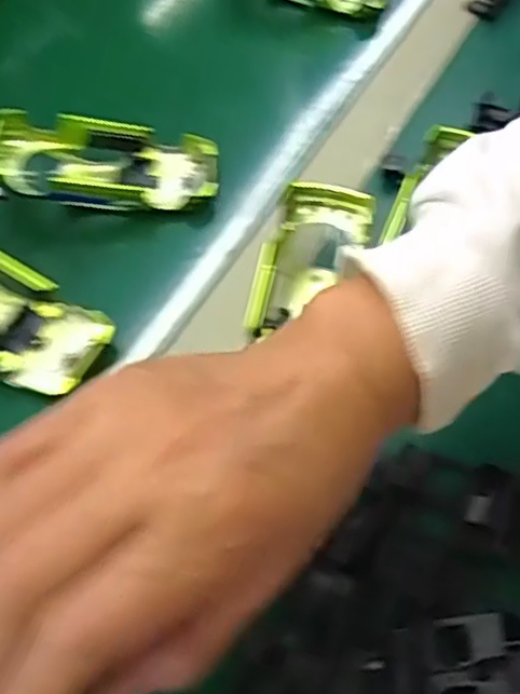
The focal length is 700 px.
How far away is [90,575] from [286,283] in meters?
0.252

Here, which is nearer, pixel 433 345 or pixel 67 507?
pixel 67 507

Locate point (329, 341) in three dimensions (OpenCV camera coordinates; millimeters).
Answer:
(24, -2, 235)

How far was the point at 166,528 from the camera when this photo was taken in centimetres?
18.0

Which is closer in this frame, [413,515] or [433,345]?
[433,345]

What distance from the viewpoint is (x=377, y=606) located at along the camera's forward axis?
1.055 ft

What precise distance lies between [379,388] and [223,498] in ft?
0.244

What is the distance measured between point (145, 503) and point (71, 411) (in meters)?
0.040

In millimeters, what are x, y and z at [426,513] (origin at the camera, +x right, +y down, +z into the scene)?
(83, 81, 343)

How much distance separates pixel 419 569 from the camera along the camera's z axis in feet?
1.088

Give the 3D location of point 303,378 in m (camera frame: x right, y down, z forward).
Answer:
(0.015, 0.010, 0.225)

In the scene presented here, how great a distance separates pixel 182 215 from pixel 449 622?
0.945ft

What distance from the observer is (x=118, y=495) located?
18.6 centimetres

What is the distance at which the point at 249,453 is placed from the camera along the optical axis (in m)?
0.193

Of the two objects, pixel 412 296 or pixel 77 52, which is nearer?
pixel 412 296

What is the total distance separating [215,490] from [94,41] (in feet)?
1.993

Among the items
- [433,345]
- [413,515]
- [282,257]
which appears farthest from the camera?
[282,257]

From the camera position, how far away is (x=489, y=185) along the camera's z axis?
25.3 cm

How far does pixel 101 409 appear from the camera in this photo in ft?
0.670

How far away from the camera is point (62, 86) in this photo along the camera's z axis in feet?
2.280

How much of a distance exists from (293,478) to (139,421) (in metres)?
0.045

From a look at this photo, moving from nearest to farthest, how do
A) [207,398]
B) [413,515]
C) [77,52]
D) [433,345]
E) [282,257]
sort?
[207,398]
[433,345]
[413,515]
[282,257]
[77,52]

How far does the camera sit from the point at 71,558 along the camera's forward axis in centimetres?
18.1
